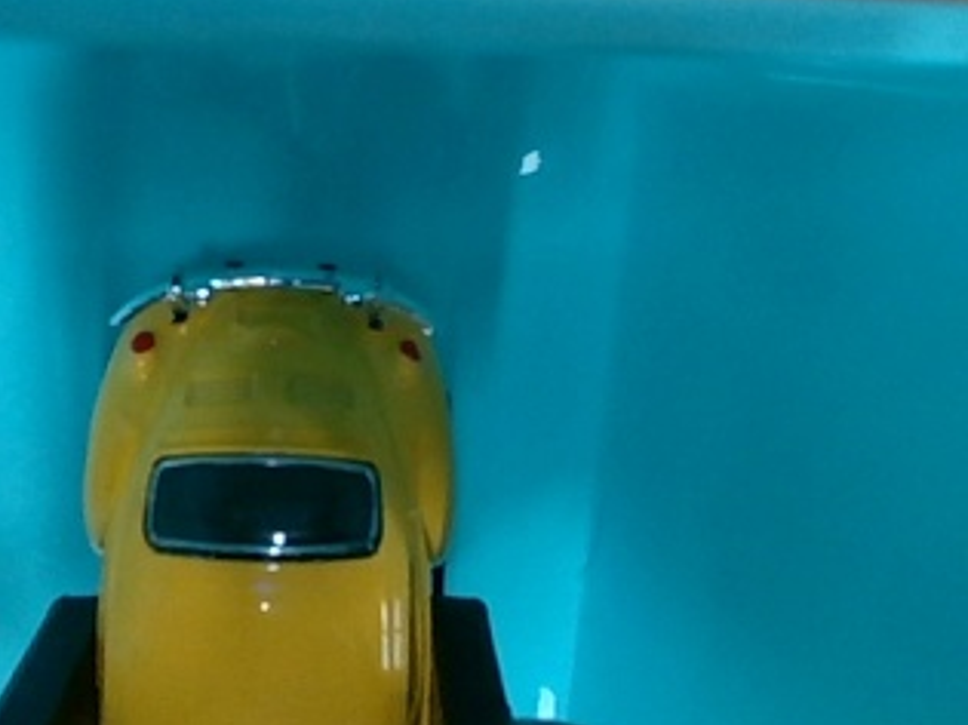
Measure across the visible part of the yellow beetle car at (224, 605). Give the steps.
Physical size ~ 3.5 cm
Opposite edges: (99, 605), (428, 605)
Size in pixels = 428 - 99 = 329 px
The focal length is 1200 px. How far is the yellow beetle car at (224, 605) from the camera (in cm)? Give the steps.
Depth = focal length * physical size / size in pixels = 1200 * 3.5 / 329 = 12.8 cm
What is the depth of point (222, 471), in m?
0.13
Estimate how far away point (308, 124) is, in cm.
17.2
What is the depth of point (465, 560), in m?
0.20
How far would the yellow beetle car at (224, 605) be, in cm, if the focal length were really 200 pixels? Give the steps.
Depth = focal length * physical size / size in pixels = 200 * 3.5 / 329 = 2.1 cm
